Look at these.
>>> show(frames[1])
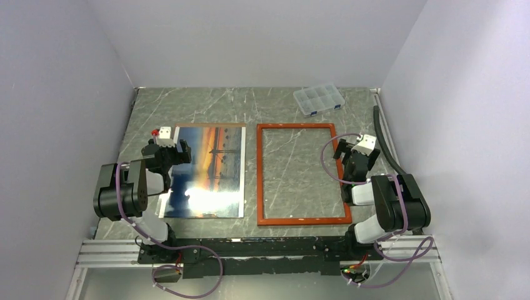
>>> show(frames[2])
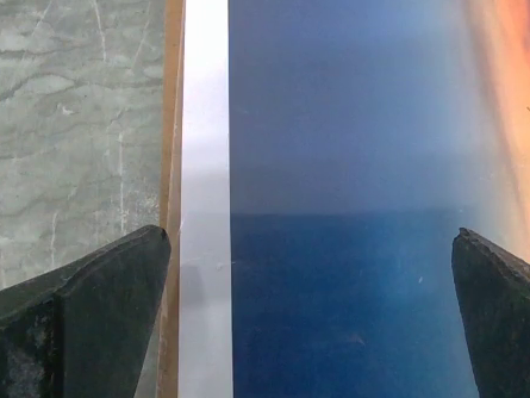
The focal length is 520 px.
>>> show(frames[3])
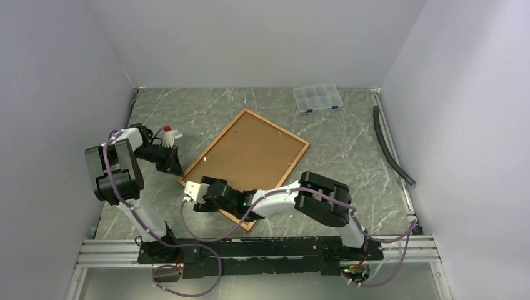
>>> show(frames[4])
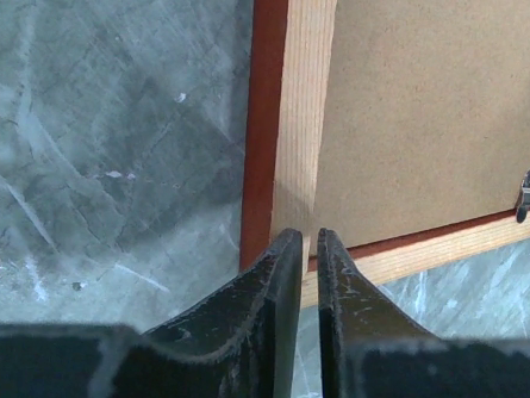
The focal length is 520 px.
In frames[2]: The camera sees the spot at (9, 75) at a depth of twenty centimetres.
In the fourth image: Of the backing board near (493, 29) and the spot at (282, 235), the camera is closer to the spot at (282, 235).
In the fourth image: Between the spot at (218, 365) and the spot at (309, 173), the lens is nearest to the spot at (218, 365).
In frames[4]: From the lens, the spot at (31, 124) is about thirteen centimetres away.
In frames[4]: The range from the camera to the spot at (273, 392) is nine centimetres.
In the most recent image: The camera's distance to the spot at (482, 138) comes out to eighteen centimetres.
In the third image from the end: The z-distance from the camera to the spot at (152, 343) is seventeen centimetres.
